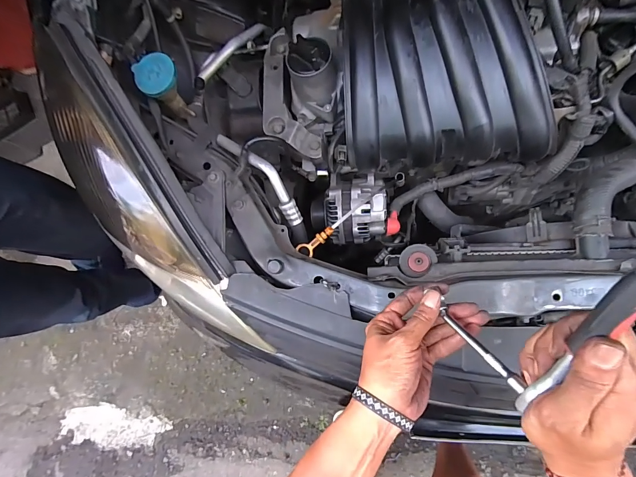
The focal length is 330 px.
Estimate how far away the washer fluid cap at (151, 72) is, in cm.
47.1
